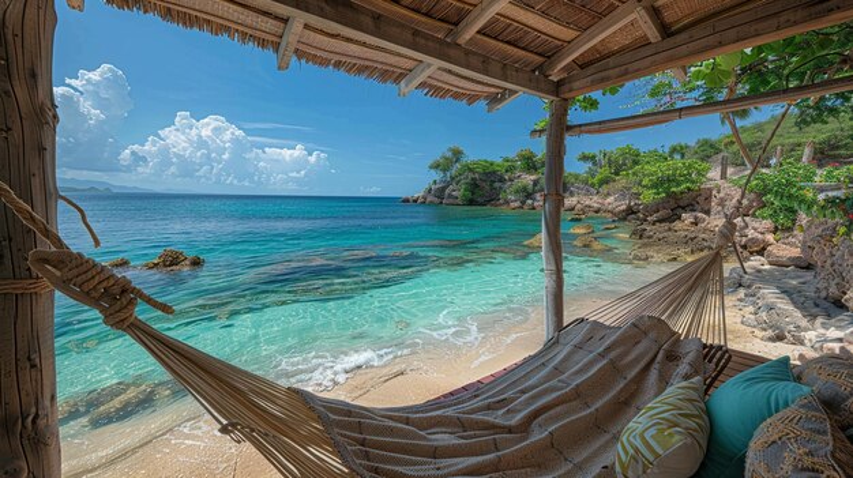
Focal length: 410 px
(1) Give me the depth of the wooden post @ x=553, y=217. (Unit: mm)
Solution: 3416 mm
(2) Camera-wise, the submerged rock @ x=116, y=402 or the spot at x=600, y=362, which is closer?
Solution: The spot at x=600, y=362
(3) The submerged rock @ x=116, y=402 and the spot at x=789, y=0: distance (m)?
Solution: 6.344 m
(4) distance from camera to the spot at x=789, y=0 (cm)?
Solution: 237.7 cm
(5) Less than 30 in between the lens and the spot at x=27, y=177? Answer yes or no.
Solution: No
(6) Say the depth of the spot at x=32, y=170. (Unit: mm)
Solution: 1838 mm
